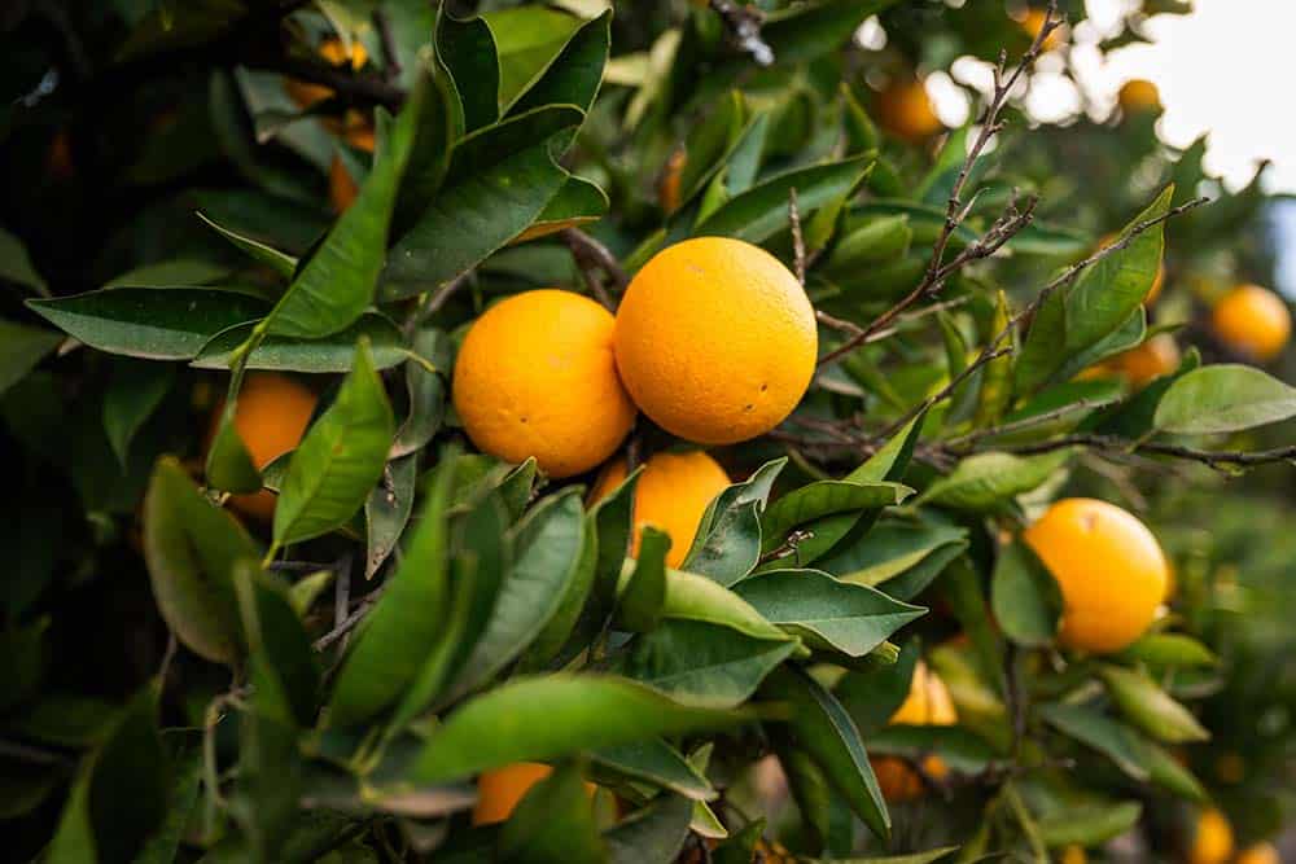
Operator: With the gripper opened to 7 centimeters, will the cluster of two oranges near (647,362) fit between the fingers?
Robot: No
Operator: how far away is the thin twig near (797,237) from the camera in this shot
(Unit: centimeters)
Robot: 54.3 centimeters
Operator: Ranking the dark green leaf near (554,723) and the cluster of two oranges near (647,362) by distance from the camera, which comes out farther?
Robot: The cluster of two oranges
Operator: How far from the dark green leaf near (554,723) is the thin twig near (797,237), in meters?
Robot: 0.246 meters
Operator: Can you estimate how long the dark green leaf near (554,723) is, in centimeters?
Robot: 9.0 centimeters
